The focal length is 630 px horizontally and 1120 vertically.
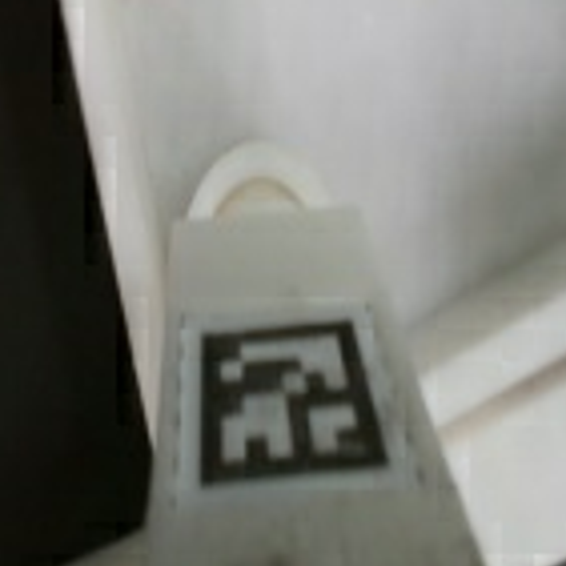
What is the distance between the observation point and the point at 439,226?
0.501ft

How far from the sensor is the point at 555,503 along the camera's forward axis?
13.1cm

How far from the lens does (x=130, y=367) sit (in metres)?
0.15

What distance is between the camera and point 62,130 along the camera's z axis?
143mm

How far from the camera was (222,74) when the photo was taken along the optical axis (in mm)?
145

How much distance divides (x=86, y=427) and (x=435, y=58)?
95 millimetres

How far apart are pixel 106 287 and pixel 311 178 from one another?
0.173 ft

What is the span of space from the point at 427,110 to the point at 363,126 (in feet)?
0.05

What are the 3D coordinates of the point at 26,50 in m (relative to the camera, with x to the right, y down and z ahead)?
(-0.058, -0.029, 0.141)

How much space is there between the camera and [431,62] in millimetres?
150

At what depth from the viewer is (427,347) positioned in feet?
0.46

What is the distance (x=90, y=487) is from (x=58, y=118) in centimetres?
5.0

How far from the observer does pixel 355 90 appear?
0.15 metres

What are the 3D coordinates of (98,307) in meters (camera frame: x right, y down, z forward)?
(-0.043, 0.003, 0.147)

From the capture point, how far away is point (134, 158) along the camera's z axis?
121 mm

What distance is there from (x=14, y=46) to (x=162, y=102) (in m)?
0.03

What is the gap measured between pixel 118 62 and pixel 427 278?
0.252 ft

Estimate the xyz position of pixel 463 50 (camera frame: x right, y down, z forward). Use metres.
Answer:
(0.042, -0.030, 0.150)
